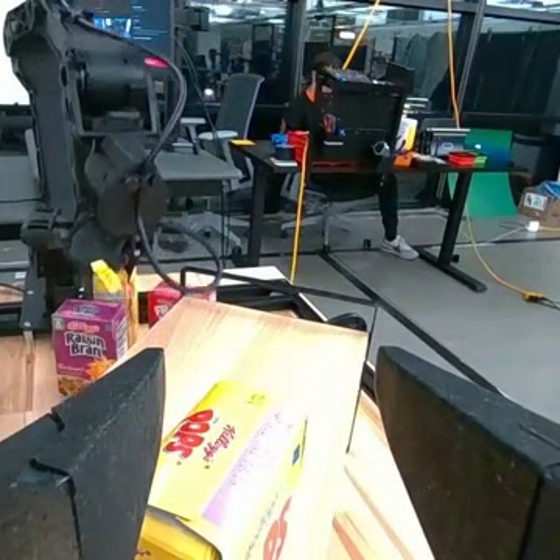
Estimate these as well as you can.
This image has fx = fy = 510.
What do the fingertips have to move, sideways, up/down and forward/back, to reach the box at x=231, y=451? [cm] -> 1.0 cm to the left, 4.9 cm down, 3.2 cm forward
